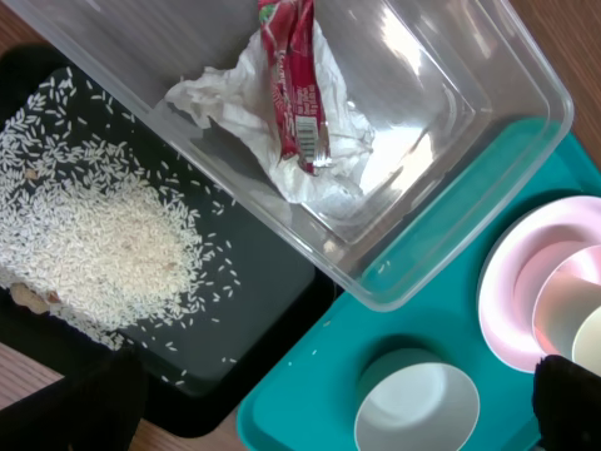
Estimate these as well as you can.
How far back is the spot at (536,183) relative to the spot at (338,58), as seen by the camera? 4.9cm
Given 20cm, is the spot at (100,219) nearer the camera than that? no
what depth is the spot at (497,92) at 30.0cm
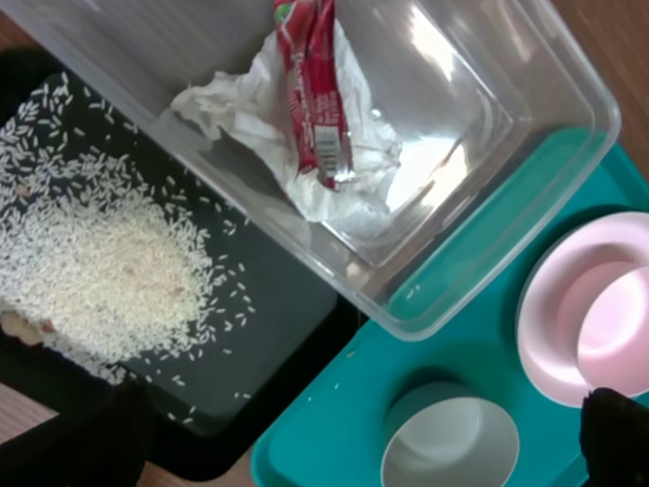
Given 78cm, is the spot at (566,325) nearer the camera than that? yes
what depth is the spot at (53,145) at 30.7cm
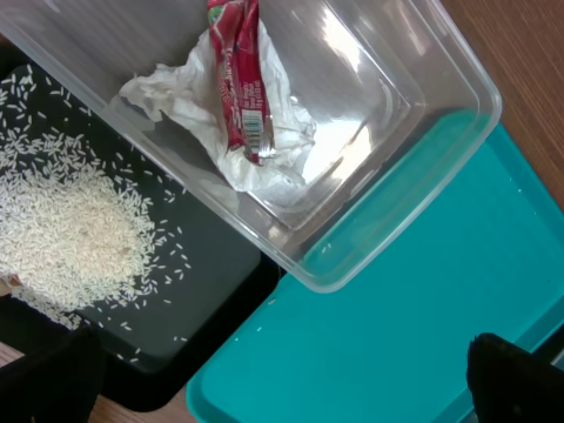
Given 30cm, is the spot at (281,400) nearer the camera than that? no
what depth is the spot at (153,48) at 29.4cm
